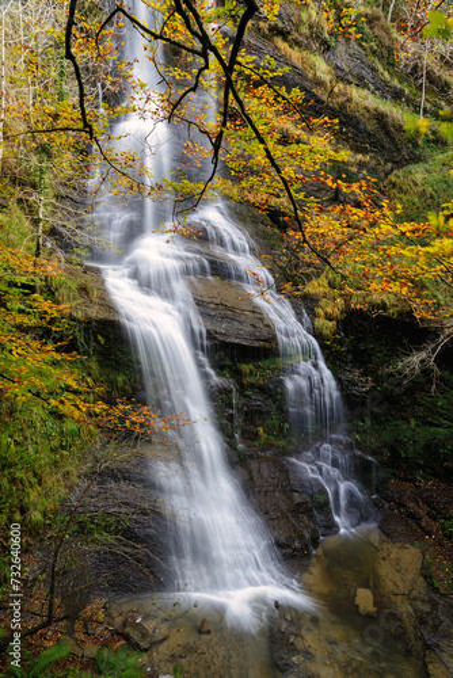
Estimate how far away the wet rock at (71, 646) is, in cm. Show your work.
Endpoints: (62, 636), (82, 657)
Real span ≈ 29.9 cm
Span in the image = √((82 − 62)² + (657 − 636)²) = 29 px
Focal length ≈ 370 px
Depth = focal length × real span / span in the image = 370 × 29.9 / 29 = 381.5 cm
